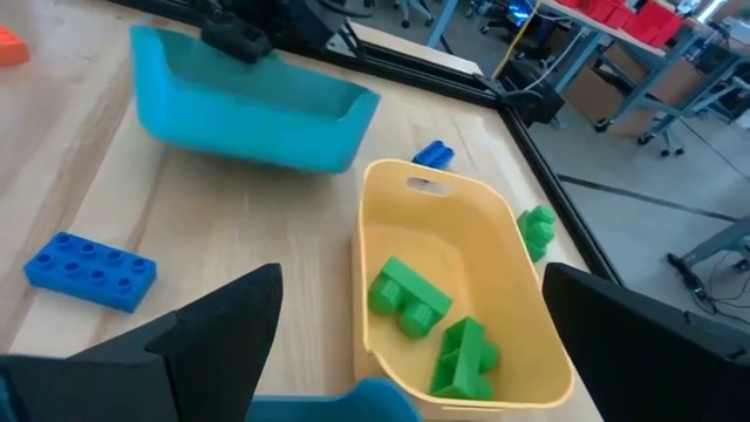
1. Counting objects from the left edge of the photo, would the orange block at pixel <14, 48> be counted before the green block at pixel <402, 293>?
yes
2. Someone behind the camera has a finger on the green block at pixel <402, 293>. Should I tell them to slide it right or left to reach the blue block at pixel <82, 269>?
left
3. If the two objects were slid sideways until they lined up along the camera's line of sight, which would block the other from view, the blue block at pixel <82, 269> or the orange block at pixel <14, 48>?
the blue block
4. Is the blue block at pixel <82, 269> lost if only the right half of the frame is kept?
yes
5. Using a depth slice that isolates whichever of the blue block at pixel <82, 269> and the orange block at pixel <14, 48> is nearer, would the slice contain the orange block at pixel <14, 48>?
no
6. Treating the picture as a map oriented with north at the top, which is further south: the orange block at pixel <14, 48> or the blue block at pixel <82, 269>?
the blue block
